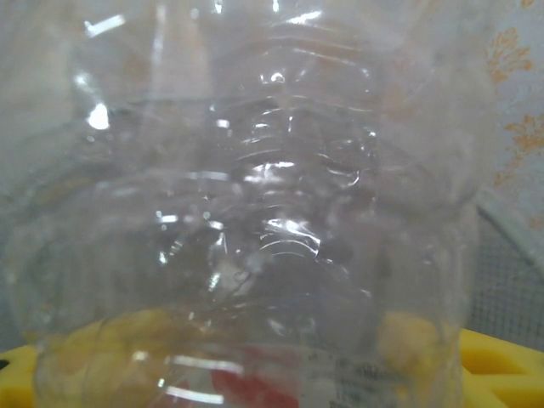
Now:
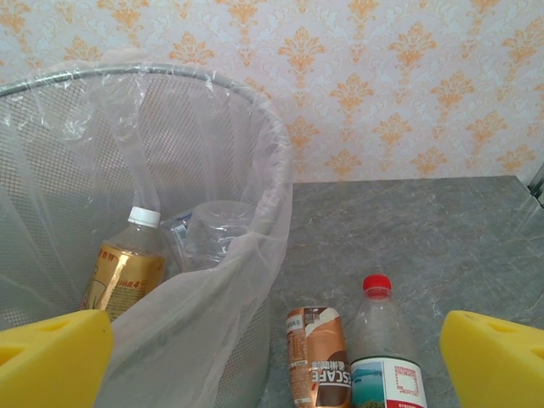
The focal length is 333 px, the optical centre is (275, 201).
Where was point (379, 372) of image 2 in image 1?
out of view
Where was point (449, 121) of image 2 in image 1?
out of view
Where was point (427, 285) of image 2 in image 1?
out of view
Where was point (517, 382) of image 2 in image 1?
on the gripper
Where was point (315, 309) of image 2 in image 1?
out of view
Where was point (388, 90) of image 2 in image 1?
out of view
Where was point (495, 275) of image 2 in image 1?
out of view
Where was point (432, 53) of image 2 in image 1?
out of view
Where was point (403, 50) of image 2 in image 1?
out of view
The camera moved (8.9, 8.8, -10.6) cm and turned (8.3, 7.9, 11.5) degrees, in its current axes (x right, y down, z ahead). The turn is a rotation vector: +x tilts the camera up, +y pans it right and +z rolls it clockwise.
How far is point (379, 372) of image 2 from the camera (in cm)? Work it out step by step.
Same point in image 1: out of view, so can't triangulate
Depth by eye ≈ 29.9 cm
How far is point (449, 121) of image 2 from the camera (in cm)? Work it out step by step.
Same point in image 1: out of view, so can't triangulate
Depth by eye ≈ 49.8 cm
